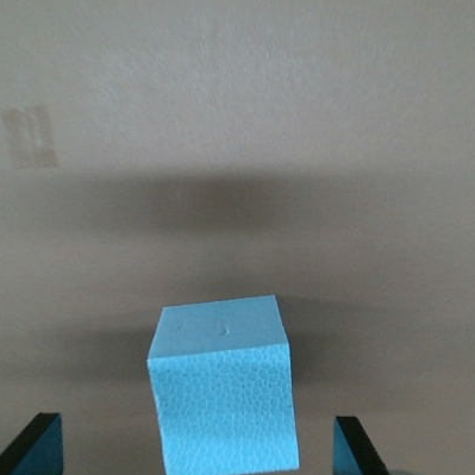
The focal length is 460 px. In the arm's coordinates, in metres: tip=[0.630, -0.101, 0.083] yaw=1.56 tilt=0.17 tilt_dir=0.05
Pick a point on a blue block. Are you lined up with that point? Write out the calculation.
Blue block: at (218, 357)
Where the gripper would land: (203, 375)
Gap right in the image ≈ 0.006 m
Gap up in the image ≈ 0.008 m
Image right, in the arm's axes = (cos(yaw), sin(yaw)) = (cos(1.56), sin(1.56)) = (0.011, 1.000)
Image up, in the arm's axes = (-sin(yaw), cos(yaw)) = (-1.000, 0.011)
Move = gap right × image right + gap up × image up = 0.006 × (0.011, 1.000) + 0.008 × (-1.000, 0.011) = (-0.008, 0.006) m
Target = tip + move = (0.630, -0.101) + (-0.008, 0.006) = (0.622, -0.095) m
Distance to move = √((-0.008)² + 0.006²) = 0.010 m
Lined up (within 0.02 m)? 0.010 < 0.02, so yes
